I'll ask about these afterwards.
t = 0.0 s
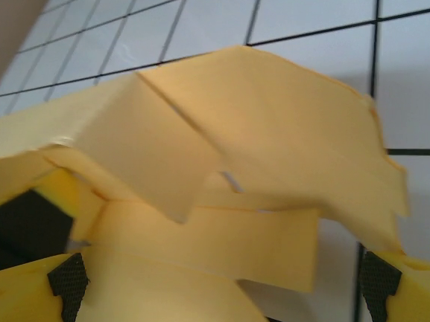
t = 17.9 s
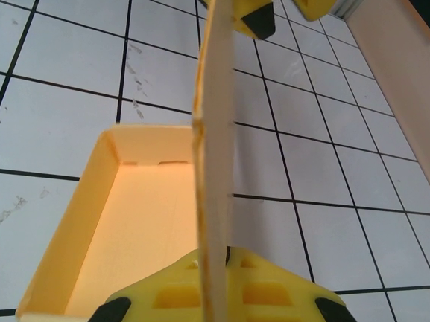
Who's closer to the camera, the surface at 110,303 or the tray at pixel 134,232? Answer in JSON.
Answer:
{"estimate": "surface at 110,303"}
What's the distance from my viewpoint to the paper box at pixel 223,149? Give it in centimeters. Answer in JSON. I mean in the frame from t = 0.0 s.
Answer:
{"estimate_cm": 12.8}
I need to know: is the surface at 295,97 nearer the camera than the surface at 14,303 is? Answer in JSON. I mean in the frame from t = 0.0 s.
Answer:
{"estimate": false}
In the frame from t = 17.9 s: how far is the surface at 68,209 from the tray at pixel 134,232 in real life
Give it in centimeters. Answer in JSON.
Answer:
{"estimate_cm": 5.1}
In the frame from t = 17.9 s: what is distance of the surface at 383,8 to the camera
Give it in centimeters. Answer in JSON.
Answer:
{"estimate_cm": 66.1}
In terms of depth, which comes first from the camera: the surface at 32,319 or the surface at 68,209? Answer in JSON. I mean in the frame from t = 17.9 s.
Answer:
{"estimate": "surface at 32,319"}
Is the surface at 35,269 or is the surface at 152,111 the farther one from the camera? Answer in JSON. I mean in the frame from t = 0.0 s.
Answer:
{"estimate": "surface at 152,111"}
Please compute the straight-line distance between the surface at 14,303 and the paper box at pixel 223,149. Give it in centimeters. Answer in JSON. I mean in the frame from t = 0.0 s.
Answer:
{"estimate_cm": 8.7}
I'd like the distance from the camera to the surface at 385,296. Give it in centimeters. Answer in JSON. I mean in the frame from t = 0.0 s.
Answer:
{"estimate_cm": 8.0}
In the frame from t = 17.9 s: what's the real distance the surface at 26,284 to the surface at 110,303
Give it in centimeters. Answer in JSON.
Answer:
{"estimate_cm": 18.0}
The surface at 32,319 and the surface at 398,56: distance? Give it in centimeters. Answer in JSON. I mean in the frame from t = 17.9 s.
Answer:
{"estimate_cm": 73.0}
